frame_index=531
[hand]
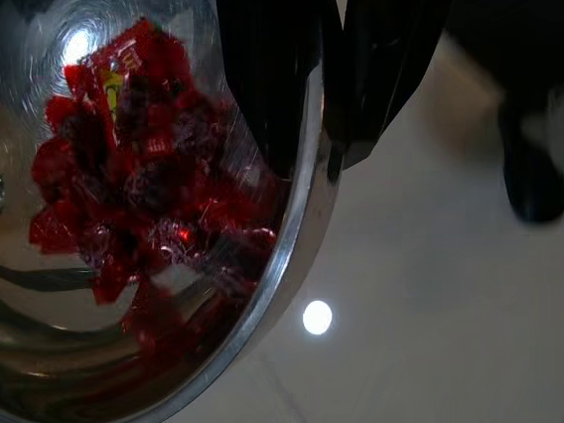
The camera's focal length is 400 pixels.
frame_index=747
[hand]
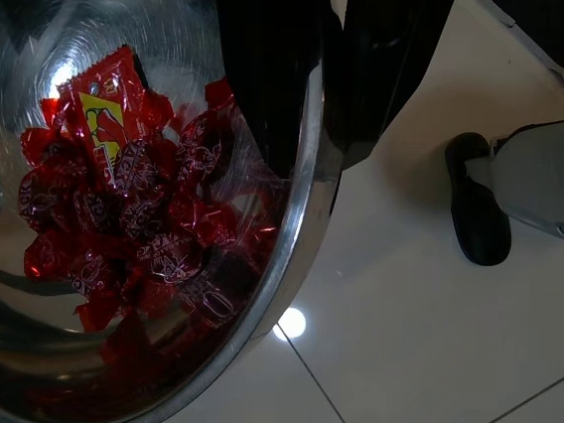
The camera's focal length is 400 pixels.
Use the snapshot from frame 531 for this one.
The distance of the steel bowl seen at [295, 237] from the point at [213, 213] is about six centimetres.
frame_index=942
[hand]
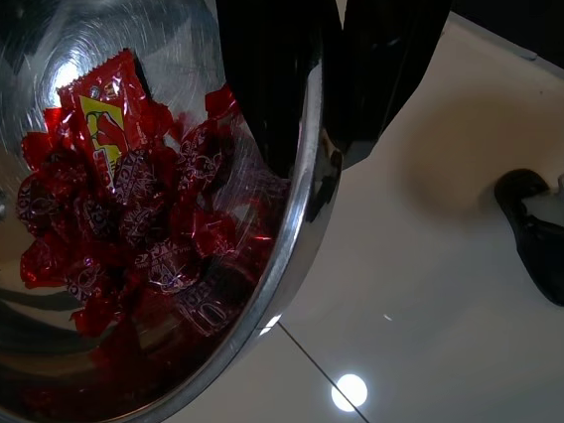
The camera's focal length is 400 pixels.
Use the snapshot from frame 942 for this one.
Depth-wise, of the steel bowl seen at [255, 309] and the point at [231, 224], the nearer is the steel bowl seen at [255, 309].
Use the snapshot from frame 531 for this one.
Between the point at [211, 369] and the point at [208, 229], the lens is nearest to the point at [211, 369].
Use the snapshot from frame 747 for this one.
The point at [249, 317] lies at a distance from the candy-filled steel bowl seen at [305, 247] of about two centimetres.
